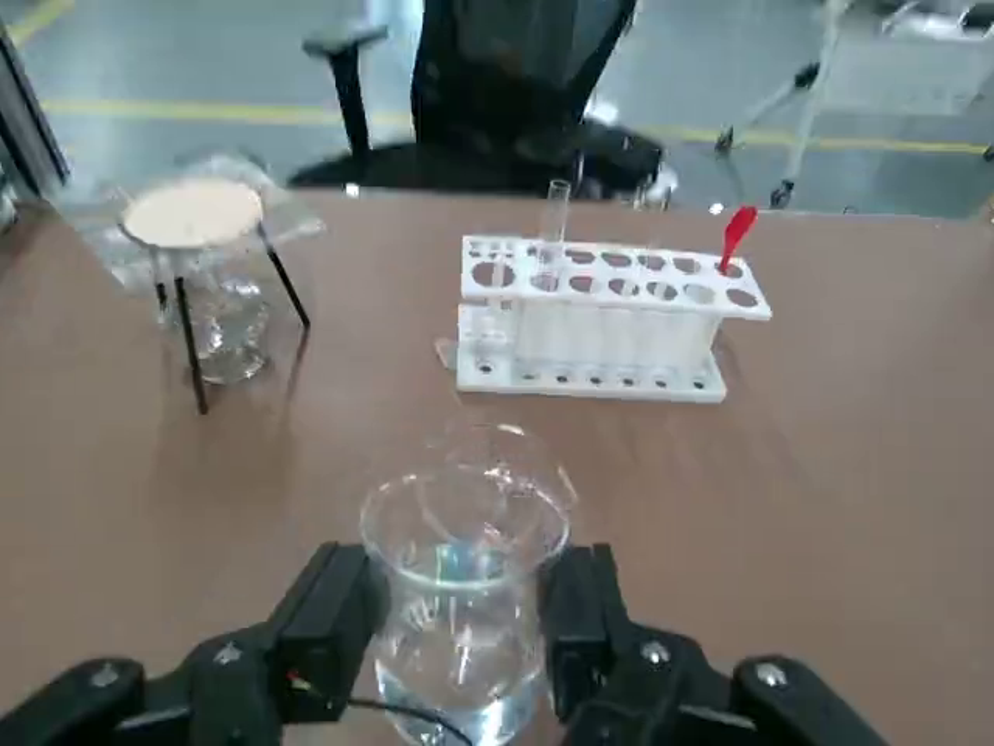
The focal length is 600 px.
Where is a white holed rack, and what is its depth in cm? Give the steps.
Pixel: (609, 322)
Opposite edges: (460, 312), (719, 325)
Size in pixels = sqrt((719 - 460)**2 + (325 - 312)**2) = 259 px
Real size ~ 21.4 cm
Depth = focal length * real size / size in pixels = 600 * 21.4 / 259 = 49.6 cm
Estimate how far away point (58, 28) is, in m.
2.907
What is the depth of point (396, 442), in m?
0.434
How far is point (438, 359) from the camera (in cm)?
49.5
